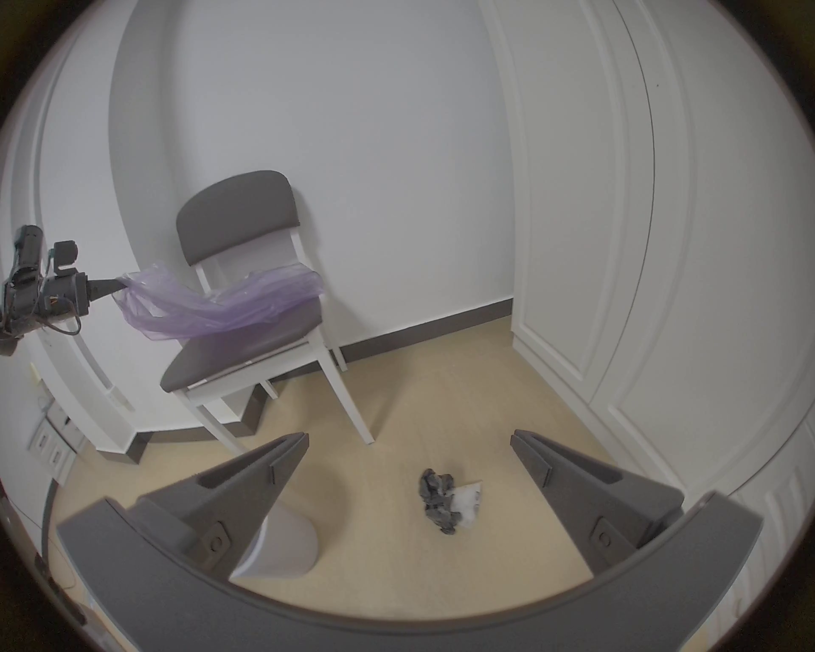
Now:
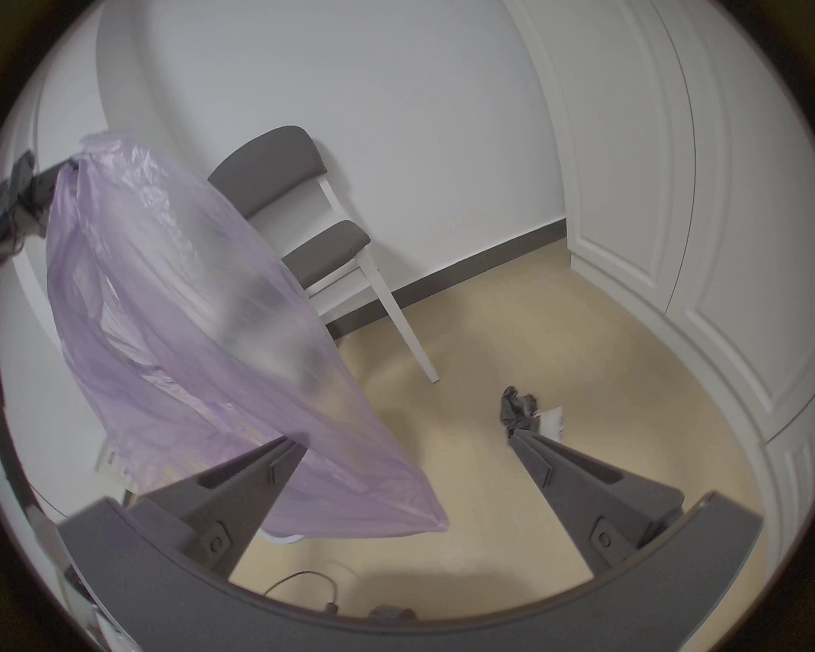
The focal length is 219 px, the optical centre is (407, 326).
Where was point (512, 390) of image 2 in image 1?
[430, 471]
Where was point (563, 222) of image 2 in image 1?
[510, 302]
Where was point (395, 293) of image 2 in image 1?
[345, 347]
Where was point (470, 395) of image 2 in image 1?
[399, 461]
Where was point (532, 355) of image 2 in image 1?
[462, 429]
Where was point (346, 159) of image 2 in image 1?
[321, 215]
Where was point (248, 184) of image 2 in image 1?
[223, 220]
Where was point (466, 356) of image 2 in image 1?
[402, 422]
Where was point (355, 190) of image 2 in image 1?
[324, 247]
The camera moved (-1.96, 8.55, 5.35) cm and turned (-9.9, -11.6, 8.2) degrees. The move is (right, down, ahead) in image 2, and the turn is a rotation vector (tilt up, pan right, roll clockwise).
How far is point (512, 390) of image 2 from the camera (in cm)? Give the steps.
In image 1: (430, 471)
Lens distortion: too large to triangulate
Estimated depth ≈ 32.4 cm
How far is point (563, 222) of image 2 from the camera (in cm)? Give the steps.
In image 1: (510, 302)
Lens distortion: too large to triangulate
Estimated depth ≈ 77.3 cm
